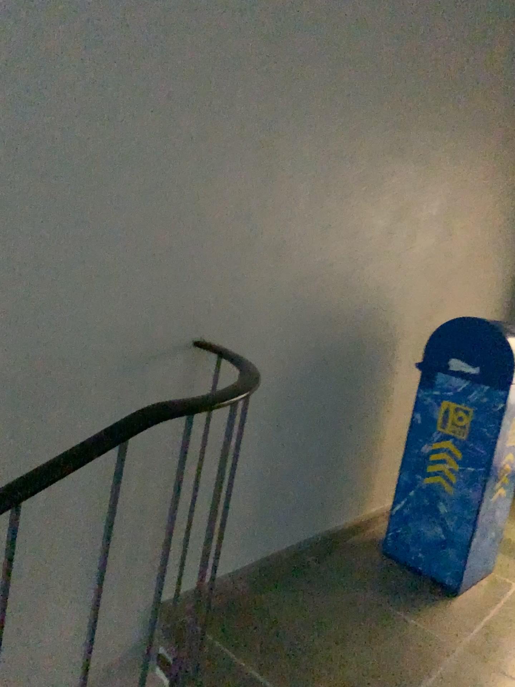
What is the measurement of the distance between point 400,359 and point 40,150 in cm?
192

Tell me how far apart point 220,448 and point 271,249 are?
638 mm

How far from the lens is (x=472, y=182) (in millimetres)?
2844

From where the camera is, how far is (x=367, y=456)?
8.82 feet

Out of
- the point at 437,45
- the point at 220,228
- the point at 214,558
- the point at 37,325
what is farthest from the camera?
the point at 437,45

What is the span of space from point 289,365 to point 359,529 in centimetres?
107

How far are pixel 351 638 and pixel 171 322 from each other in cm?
121

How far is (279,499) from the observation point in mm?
2184

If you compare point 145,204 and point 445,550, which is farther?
point 445,550

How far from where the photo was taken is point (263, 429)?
200cm

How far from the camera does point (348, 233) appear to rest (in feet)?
6.98

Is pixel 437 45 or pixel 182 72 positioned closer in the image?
pixel 182 72

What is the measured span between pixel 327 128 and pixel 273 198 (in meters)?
0.33

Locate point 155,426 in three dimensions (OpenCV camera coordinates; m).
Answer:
(-0.28, 0.25, 1.58)

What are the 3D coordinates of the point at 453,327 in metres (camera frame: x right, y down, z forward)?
(0.80, -0.03, 2.32)

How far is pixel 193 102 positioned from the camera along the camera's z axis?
1448 millimetres

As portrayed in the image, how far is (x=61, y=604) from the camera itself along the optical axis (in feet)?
4.90

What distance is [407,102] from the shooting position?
7.24 feet

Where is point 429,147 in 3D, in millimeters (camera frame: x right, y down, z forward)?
(726, -792, 2414)

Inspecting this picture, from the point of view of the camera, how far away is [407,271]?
2.54m

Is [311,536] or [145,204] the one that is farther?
[311,536]

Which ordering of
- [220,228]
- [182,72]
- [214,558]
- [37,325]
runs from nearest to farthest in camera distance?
[37,325], [182,72], [220,228], [214,558]

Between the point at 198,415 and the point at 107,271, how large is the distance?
19.1 inches
